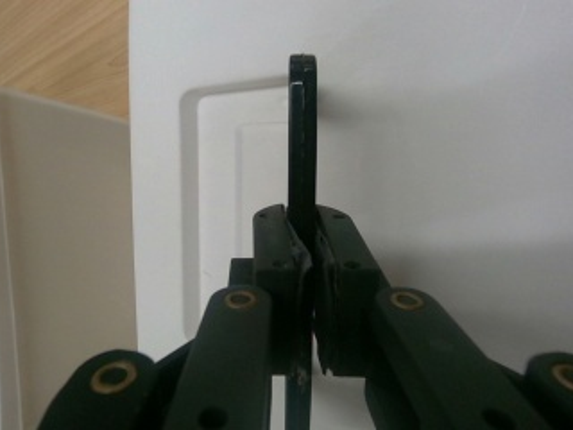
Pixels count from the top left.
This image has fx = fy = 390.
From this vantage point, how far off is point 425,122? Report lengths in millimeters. 157 mm
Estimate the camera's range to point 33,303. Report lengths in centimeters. 22.6 cm
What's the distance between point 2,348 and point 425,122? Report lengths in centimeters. 24.4 cm
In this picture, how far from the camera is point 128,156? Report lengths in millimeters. 312 mm
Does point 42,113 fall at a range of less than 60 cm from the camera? Yes
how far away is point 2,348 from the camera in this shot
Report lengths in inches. 8.1 in
